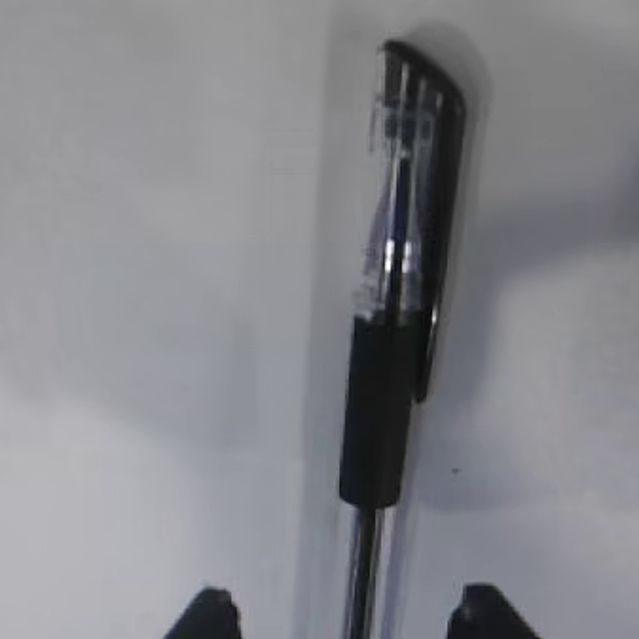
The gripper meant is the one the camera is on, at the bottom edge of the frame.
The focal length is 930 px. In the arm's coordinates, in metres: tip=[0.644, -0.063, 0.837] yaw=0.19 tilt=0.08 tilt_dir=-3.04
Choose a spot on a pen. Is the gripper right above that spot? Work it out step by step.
Pen: at (418, 103)
Where the gripper would land: (350, 504)
Error right in the image: about 0.009 m
Error up in the image: about 0.060 m
Image right, in the arm's axes = (cos(yaw), sin(yaw)) = (cos(0.19), sin(0.19)) = (0.982, 0.189)
Image up, in the arm's axes = (-sin(yaw), cos(yaw)) = (-0.189, 0.982)
Move = error right * image right + error up * image up = 0.009 * (0.982, 0.189) + 0.060 * (-0.189, 0.982) = (-0.003, 0.061) m
New position = tip + move = (0.644, -0.063) + (-0.003, 0.061) = (0.641, -0.002) m
Length of the move = sqrt((-0.003)^2 + 0.061^2) = 0.061 m
Lined up (within 0.02 m)? 0.061 >= 0.02, so no
